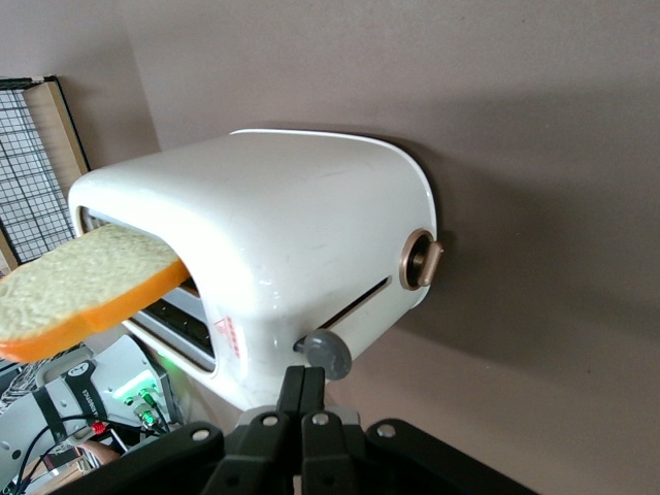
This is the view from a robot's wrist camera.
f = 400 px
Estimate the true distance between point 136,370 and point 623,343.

33.4 inches

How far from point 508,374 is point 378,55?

9.6 inches

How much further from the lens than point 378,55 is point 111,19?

7.4 inches

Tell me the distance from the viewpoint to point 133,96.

19.0 inches

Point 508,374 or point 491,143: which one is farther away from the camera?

point 508,374

